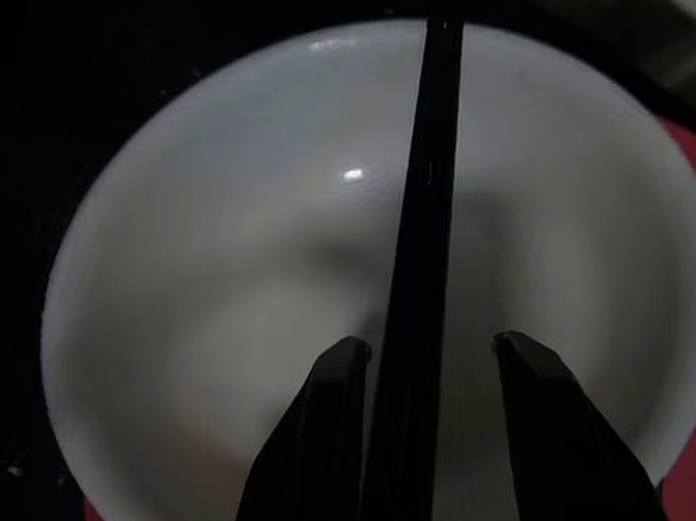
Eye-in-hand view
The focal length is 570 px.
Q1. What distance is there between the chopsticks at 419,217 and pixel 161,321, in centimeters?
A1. Approximately 8.2 centimeters.

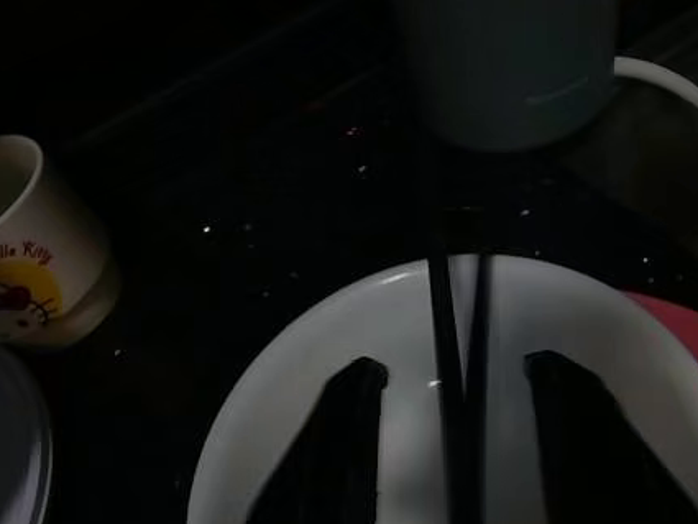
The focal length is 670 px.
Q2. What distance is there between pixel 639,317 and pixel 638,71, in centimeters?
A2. Approximately 22.6 centimeters.

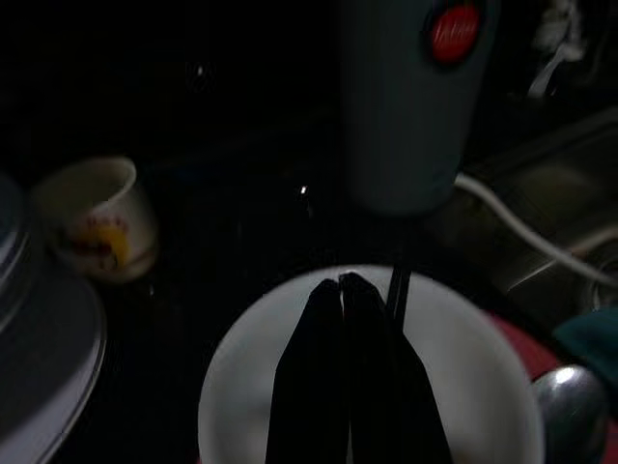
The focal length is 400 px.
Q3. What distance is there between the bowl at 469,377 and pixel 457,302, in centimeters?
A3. Approximately 3.9 centimeters.

